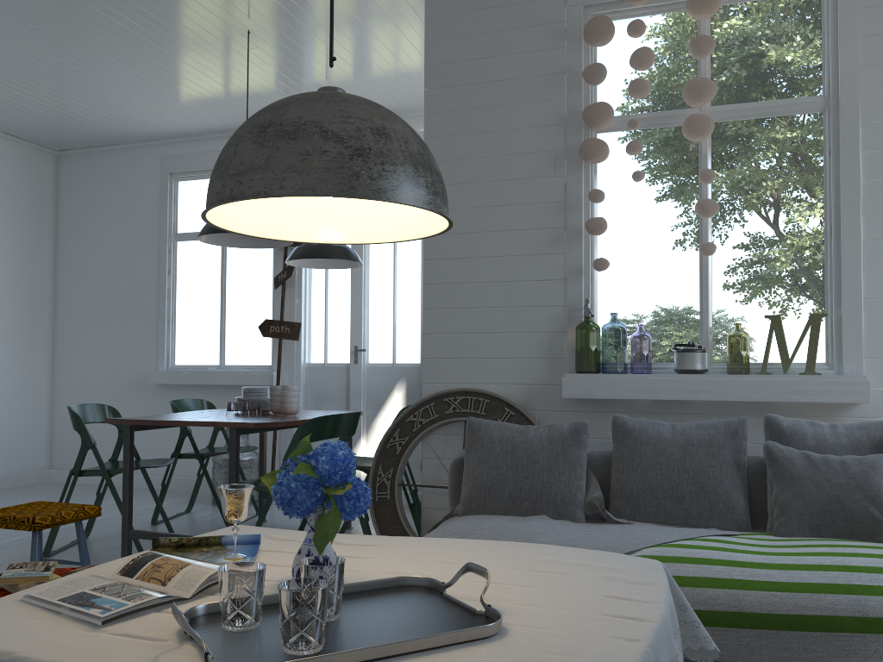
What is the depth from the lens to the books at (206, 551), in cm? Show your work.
Opposite edges: (152, 549), (259, 545)
True size across the line of sight: about 29.4 cm
Apparent size = sqrt((259 - 152)^2 + (549 - 545)^2) = 107 px
Focal length: about 760 px
Depth = focal length * true size / apparent size = 760 * 29.4 / 107 = 208.8 cm
